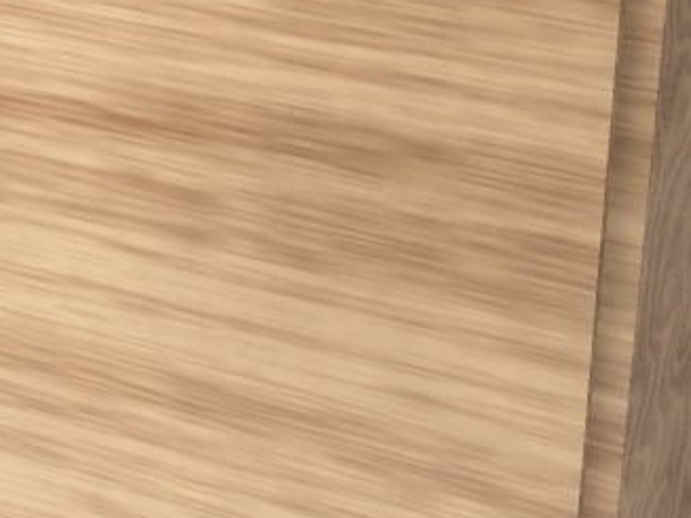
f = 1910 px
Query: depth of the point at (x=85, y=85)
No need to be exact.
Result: 44 centimetres.
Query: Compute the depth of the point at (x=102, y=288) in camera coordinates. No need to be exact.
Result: 47 centimetres.
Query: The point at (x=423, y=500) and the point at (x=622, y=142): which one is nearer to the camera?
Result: The point at (x=622, y=142).
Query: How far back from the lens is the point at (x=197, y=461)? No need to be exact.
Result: 48 centimetres.
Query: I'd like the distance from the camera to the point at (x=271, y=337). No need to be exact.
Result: 45 centimetres.
